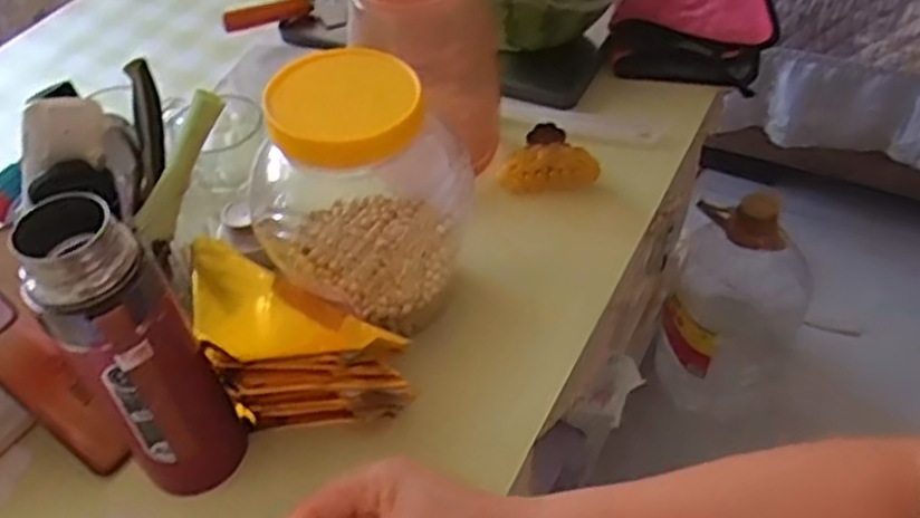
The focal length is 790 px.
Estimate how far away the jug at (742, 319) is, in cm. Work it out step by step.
Edge pixels: (775, 194), (699, 411)
Actual size: about 28.5 cm
Size in pixels = sqrt((775 - 699)^2 + (411 - 194)^2) = 230 px
Depth = focal length * actual size / size in pixels = 790 * 28.5 / 230 = 97.9 cm
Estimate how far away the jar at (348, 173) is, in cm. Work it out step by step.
Edge pixels: (370, 48), (370, 323)
Actual size: about 18.9 cm
Size in pixels = 323 - 48 = 275 px
Depth = focal length * actual size / size in pixels = 790 * 18.9 / 275 = 54.3 cm
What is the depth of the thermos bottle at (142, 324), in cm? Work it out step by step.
Edge pixels: (33, 205), (228, 478)
Actual size: about 19.1 cm
Size in pixels = sqrt((228 - 33)^2 + (478 - 205)^2) = 335 px
Depth = focal length * actual size / size in pixels = 790 * 19.1 / 335 = 45.0 cm
